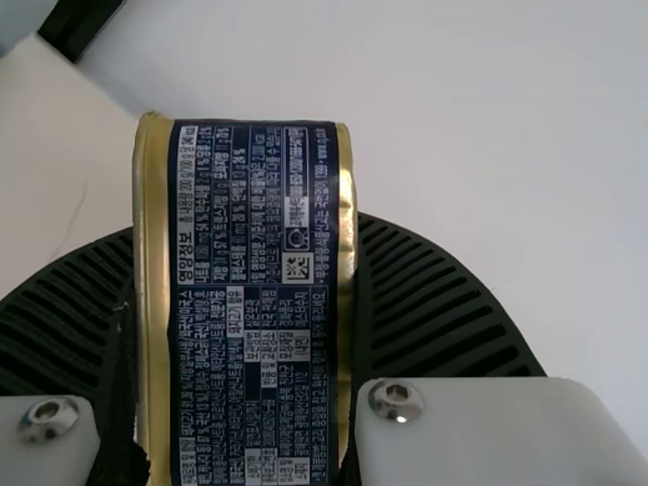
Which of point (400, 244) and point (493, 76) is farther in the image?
point (493, 76)

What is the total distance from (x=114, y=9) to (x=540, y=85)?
38.9cm

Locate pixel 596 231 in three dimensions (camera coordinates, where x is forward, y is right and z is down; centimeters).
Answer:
(56.9, 30.8, -1.4)

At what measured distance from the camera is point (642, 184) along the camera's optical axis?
517 millimetres

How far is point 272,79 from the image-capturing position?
0.47m

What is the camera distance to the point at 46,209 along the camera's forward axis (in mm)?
361

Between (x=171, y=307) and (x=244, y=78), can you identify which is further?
(x=244, y=78)

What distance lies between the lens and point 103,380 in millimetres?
77

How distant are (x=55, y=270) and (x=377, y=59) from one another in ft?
1.32

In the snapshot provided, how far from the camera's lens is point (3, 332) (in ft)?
0.28

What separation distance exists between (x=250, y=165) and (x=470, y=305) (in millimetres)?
53

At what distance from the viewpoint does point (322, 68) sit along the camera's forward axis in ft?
1.50

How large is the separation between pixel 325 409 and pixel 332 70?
404mm

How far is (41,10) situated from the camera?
43.4cm

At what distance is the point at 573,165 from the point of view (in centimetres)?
51.0

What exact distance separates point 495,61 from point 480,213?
0.606 feet

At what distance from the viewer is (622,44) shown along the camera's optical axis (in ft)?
1.38

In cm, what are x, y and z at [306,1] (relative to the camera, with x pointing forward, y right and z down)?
(41.3, -1.5, -21.1)

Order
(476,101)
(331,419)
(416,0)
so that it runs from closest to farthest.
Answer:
(331,419) < (416,0) < (476,101)

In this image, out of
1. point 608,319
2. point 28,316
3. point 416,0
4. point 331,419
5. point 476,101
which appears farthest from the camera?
point 608,319

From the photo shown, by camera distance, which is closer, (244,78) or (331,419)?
(331,419)

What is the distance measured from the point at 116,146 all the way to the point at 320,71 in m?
0.20

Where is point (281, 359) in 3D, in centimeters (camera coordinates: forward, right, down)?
(10.6, -0.9, 2.5)
